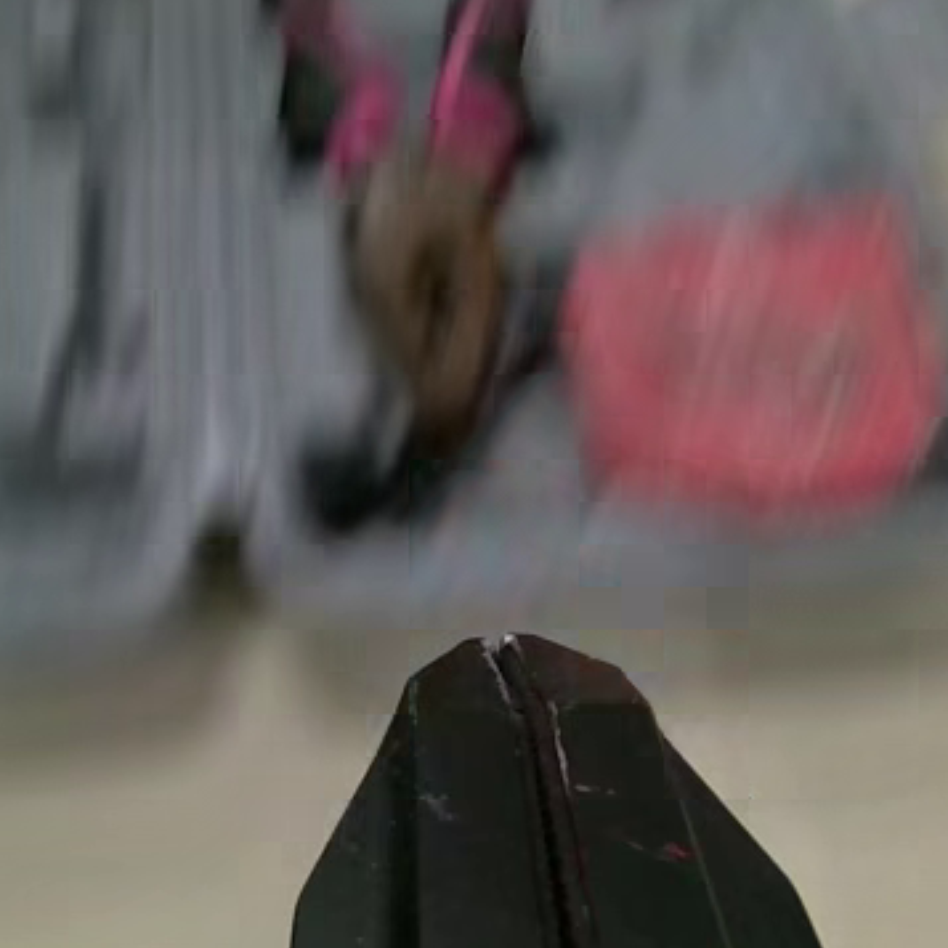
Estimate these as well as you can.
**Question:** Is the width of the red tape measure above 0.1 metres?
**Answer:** No

